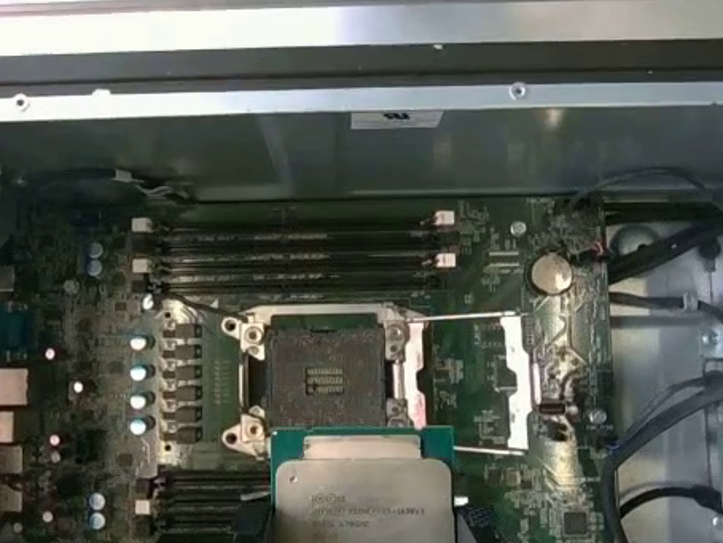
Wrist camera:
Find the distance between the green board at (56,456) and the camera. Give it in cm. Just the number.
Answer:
29.2
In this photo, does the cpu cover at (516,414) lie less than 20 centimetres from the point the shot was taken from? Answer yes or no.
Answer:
no
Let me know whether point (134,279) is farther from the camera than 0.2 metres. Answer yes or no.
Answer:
yes
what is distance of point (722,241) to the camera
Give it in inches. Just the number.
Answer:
13.2
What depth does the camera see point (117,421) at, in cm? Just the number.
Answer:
30.7
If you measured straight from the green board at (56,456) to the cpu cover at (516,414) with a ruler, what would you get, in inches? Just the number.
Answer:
8.5
